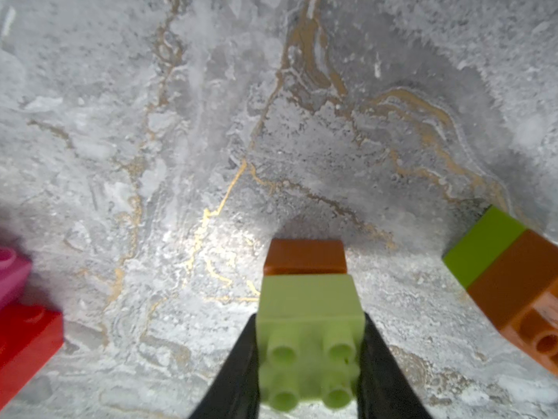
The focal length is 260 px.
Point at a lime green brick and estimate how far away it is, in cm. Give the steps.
Position in the image: (311, 316)
Edge pixels: (257, 343), (362, 341)
Apparent size = sqrt((362 - 257)^2 + (343 - 341)^2) = 105 px
Actual size: about 3.2 cm
Distance from the camera = focal length * actual size / apparent size = 260 * 3.2 / 105 = 7.9 cm
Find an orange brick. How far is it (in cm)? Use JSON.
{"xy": [554, 308], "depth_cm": 8.0}
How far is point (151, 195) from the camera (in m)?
0.11
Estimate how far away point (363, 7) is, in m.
0.09
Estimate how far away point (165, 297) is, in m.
0.12
